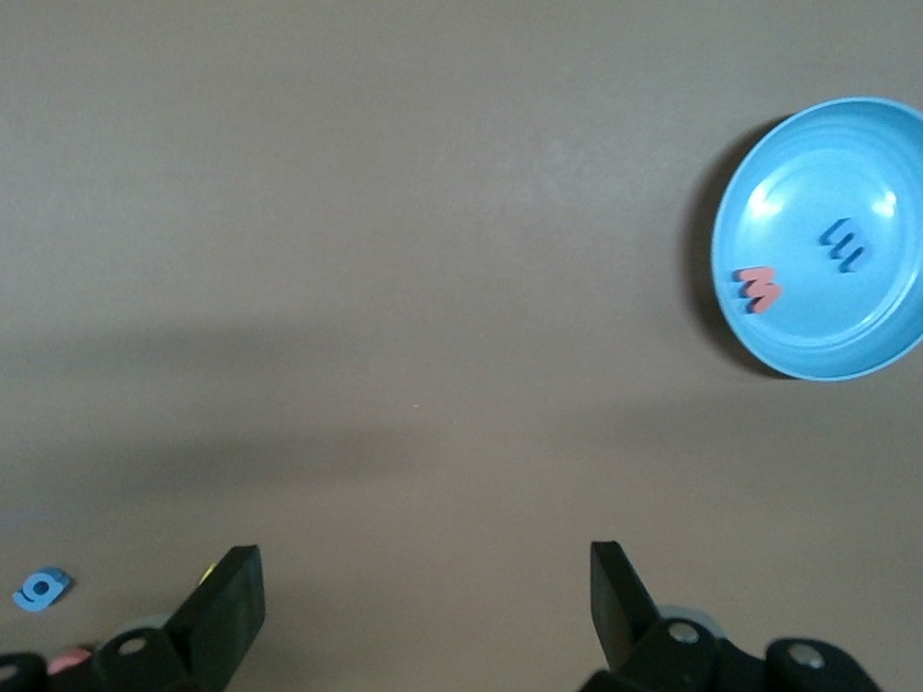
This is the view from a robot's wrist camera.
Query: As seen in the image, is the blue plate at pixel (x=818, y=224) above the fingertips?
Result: Yes
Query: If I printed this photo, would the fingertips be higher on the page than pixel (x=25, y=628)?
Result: Yes
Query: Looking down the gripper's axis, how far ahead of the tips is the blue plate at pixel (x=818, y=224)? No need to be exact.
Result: Approx. 26 centimetres
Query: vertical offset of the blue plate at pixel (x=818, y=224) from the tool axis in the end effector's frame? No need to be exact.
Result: Up: 12 centimetres
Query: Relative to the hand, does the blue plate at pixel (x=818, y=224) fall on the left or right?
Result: Right
